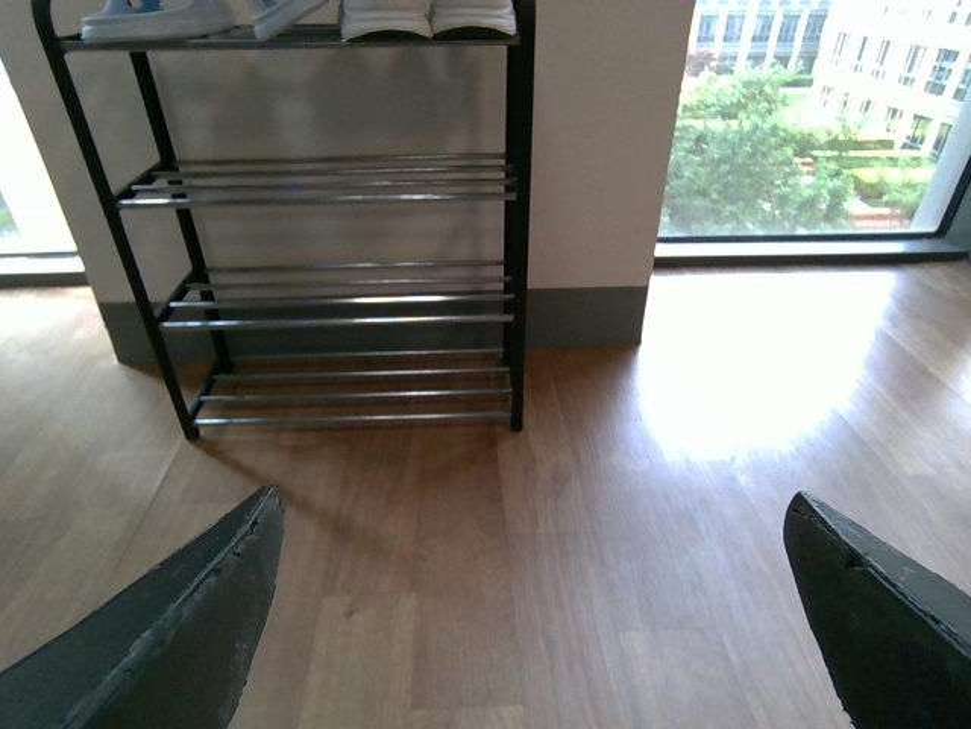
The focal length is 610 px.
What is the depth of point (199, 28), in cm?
62.1
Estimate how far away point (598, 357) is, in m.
1.11
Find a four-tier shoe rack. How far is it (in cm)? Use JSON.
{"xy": [422, 383], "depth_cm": 103.7}
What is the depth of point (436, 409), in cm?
97.5
